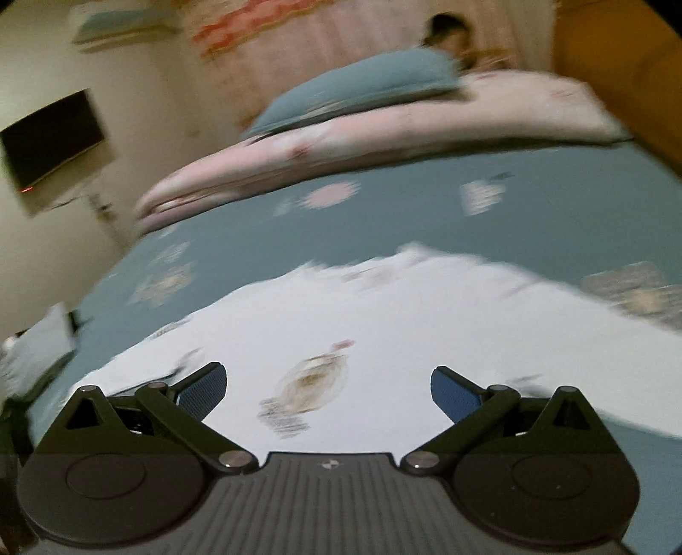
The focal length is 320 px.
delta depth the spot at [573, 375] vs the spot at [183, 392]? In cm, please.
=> Roughly 14 centimeters farther from the camera.
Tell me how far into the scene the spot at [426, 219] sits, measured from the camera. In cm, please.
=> I'd say 54 centimeters.
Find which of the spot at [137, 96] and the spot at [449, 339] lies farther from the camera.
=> The more distant is the spot at [137, 96].
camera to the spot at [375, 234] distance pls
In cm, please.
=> Estimated at 57 centimeters.
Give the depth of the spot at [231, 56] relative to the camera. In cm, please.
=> Somewhere near 201 centimeters.
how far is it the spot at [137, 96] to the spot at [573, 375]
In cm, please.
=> Approximately 282 centimeters.
